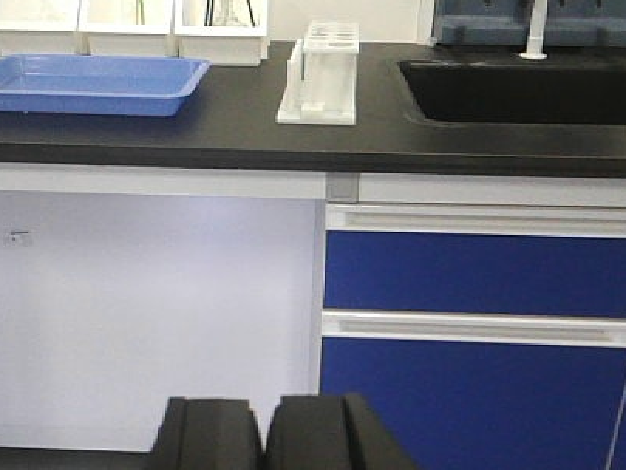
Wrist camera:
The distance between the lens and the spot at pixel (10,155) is 86.4 cm.
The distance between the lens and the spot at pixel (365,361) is 98.7 cm.
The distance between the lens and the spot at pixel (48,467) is 145.8 cm.
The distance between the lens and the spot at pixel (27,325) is 138.2 cm.
